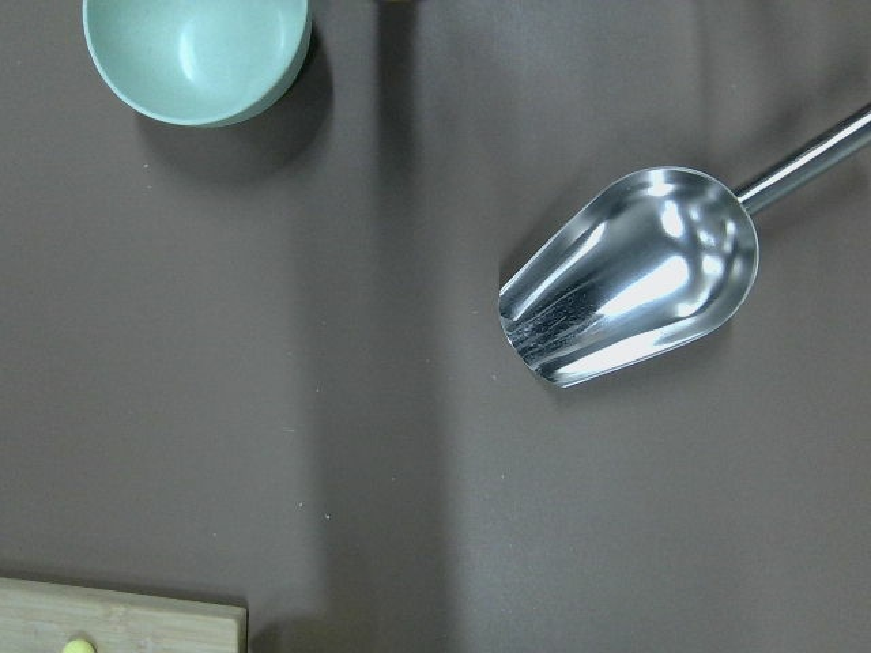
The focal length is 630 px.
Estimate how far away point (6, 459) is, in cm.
44.1
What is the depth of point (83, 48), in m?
0.423
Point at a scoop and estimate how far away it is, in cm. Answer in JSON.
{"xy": [651, 268], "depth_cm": 36.3}
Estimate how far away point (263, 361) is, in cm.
41.5
